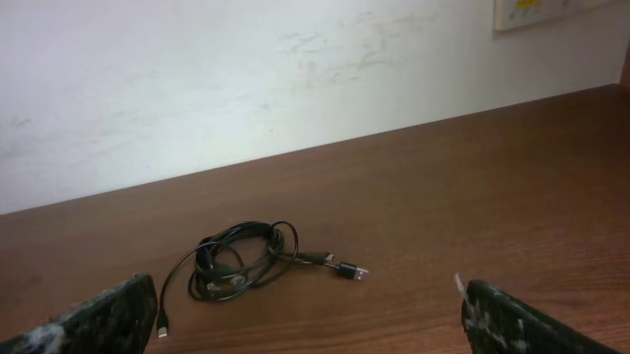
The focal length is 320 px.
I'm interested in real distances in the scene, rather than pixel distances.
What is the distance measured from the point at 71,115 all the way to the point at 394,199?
605 mm

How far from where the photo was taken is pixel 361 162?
0.54m

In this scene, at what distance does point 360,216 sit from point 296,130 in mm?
274

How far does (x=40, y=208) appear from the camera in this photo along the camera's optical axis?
66.6cm

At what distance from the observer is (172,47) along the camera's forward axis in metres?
0.55

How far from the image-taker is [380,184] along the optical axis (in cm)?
46.7

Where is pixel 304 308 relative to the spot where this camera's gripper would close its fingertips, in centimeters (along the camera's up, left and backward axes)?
(-9.2, 0.7, -20.9)

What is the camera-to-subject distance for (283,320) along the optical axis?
0.978ft

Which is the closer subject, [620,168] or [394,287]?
[394,287]

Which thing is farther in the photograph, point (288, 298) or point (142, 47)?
point (142, 47)

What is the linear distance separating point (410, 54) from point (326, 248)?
391 millimetres

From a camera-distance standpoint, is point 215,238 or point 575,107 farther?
point 575,107

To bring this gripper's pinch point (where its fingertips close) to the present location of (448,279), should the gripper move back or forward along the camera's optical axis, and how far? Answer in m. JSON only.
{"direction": "forward", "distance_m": 0.203}

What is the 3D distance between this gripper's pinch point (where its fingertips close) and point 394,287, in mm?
233

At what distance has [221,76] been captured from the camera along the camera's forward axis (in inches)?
22.61

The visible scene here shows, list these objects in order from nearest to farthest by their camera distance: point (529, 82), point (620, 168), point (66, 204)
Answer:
point (620, 168)
point (529, 82)
point (66, 204)

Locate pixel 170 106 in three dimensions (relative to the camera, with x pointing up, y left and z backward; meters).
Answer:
(0.130, 0.265, -0.596)

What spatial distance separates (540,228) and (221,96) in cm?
52.2

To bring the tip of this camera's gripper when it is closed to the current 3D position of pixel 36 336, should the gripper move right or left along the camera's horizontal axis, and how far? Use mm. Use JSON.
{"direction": "left", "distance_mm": 50}

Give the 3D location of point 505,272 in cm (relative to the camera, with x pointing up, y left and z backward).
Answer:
(-8.9, -17.7, -29.0)

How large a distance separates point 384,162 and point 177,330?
14.56 inches

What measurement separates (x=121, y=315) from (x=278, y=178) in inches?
18.78

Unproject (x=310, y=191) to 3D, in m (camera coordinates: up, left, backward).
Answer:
(-0.024, 0.002, -0.493)

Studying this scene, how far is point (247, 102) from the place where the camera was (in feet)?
1.96

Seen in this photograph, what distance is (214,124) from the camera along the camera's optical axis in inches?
24.18

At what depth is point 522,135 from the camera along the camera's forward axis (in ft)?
1.65

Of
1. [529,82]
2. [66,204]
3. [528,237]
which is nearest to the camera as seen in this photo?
[528,237]
